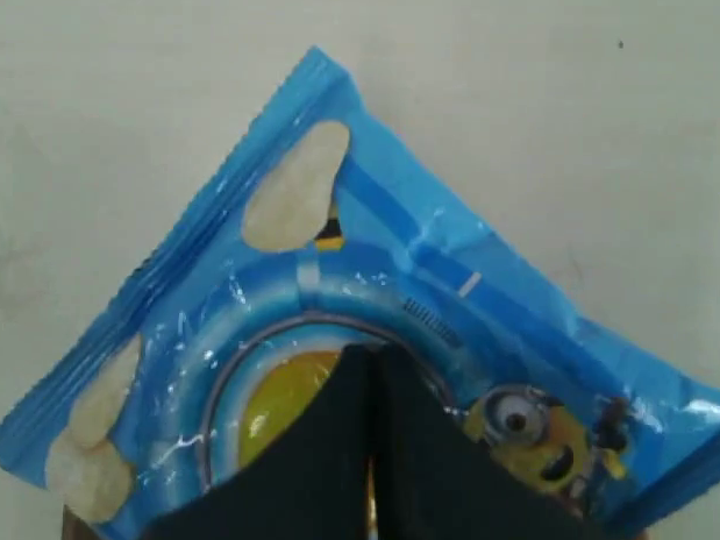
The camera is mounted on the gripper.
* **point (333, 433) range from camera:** 8 centimeters
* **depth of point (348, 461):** 8 centimeters
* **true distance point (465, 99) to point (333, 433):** 14 centimeters
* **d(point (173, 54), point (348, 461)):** 17 centimeters
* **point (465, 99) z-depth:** 19 centimeters
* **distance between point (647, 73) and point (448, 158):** 7 centimeters
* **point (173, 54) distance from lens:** 20 centimeters
